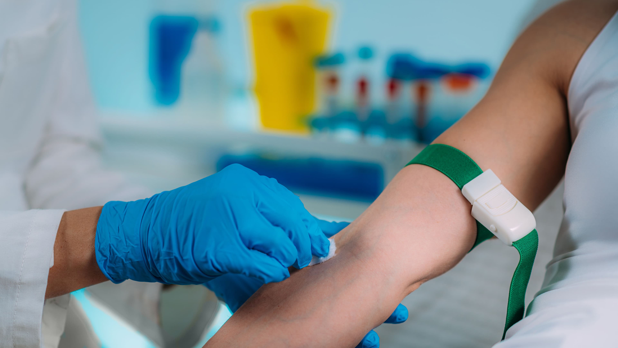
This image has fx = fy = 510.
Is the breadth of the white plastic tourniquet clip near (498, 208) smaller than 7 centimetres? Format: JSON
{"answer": true}
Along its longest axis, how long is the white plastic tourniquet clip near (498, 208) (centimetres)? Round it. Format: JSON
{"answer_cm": 5}
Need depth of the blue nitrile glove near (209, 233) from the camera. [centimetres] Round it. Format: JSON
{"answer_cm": 32}
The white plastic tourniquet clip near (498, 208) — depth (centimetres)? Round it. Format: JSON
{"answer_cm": 34}
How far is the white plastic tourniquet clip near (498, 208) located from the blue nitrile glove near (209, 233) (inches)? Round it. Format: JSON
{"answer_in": 7}
